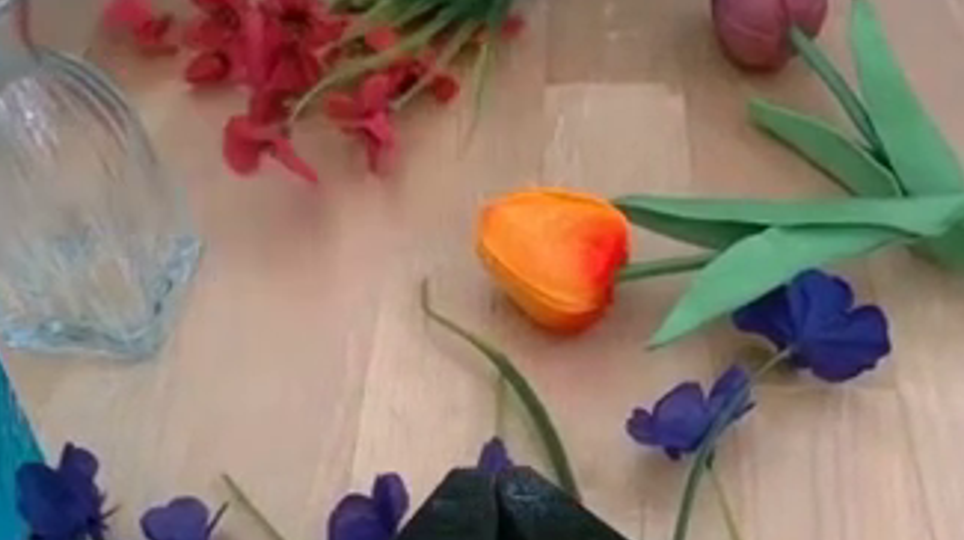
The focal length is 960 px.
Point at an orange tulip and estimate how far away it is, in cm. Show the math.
Pixel: (553, 232)
Edges: (482, 259), (624, 259)
Apparent size = 624 - 482 = 142 px
Actual size ≈ 3.8 cm
Depth = focal length · actual size / apparent size = 960 · 3.8 / 142 = 25.7 cm
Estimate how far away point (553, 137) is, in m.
0.328
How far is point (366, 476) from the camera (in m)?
0.255
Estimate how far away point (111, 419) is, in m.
0.278
